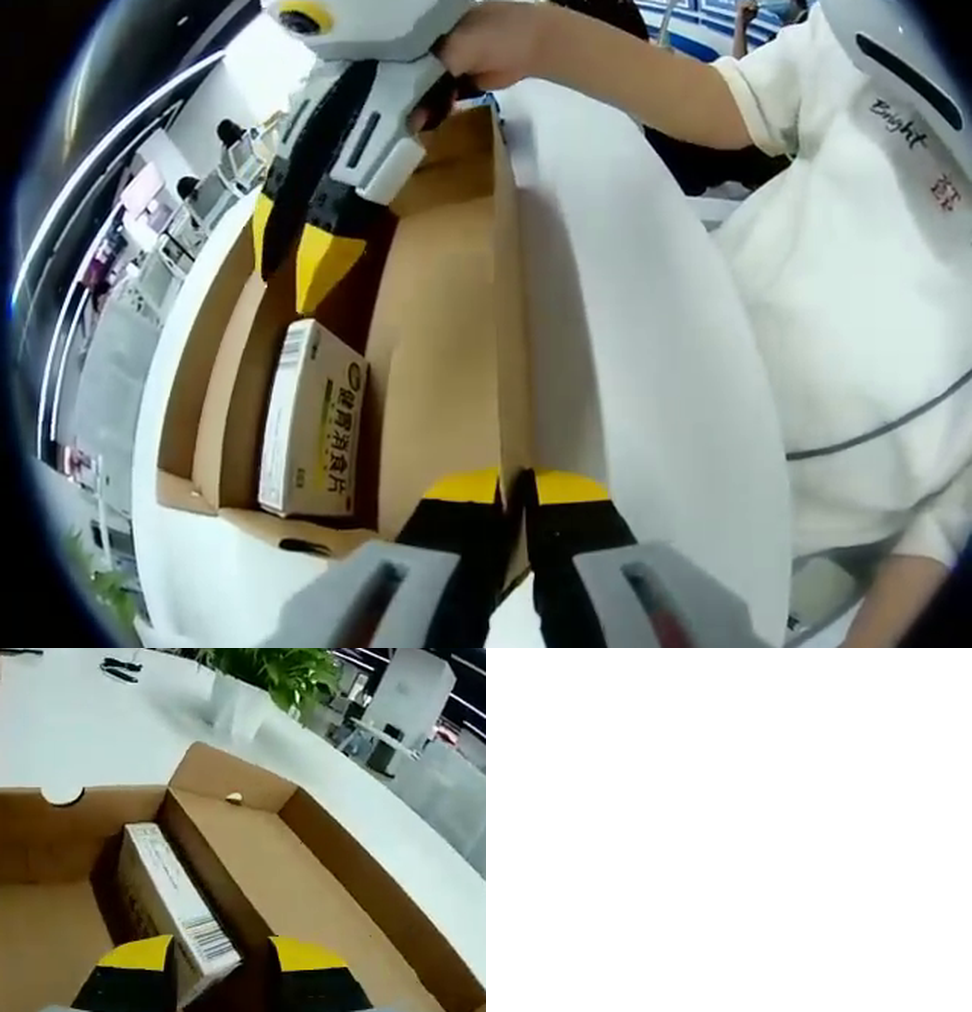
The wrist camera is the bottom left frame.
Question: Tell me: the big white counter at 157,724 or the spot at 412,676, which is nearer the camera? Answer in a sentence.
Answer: Between the big white counter at 157,724 and the spot at 412,676, the one more in the foreground is the big white counter at 157,724.

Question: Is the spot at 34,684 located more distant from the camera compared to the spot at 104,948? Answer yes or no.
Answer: yes

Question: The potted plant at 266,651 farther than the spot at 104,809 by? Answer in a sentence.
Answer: The depth offset of the potted plant at 266,651 relative to the spot at 104,809 is 0.344 meters.

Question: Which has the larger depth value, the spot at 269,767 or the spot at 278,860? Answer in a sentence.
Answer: In this photo, of the spot at 269,767 and the spot at 278,860, the more distant one is the spot at 269,767.

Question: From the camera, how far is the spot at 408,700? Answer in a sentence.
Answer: The photo places the spot at 408,700 at a depth of 4.487 meters.

